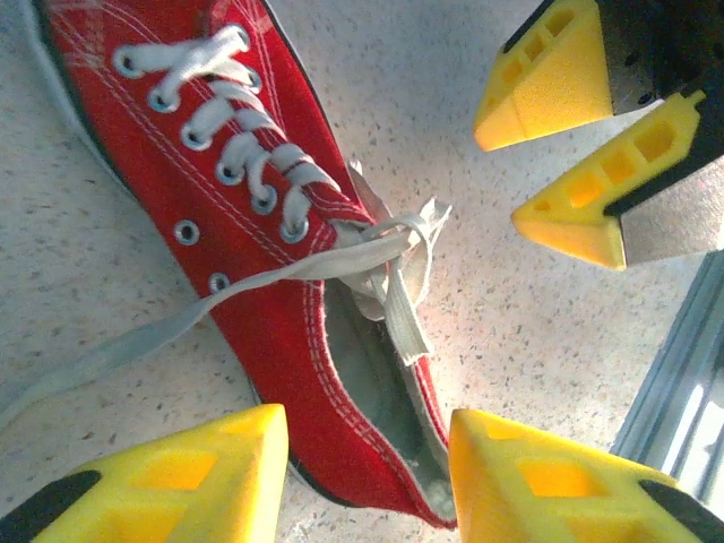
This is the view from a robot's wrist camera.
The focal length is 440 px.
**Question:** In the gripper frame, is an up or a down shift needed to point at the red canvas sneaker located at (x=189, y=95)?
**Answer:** The gripper should go up.

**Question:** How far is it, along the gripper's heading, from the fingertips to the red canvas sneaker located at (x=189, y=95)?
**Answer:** Looks like 8.3 cm.

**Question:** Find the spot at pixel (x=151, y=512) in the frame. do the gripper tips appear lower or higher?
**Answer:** In the frame, the gripper tips appear higher than the spot at pixel (x=151, y=512).

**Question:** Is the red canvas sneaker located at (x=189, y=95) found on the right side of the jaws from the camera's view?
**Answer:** No.

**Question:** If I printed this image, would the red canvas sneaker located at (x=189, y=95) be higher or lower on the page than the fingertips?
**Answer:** The red canvas sneaker located at (x=189, y=95) is higher in the image.

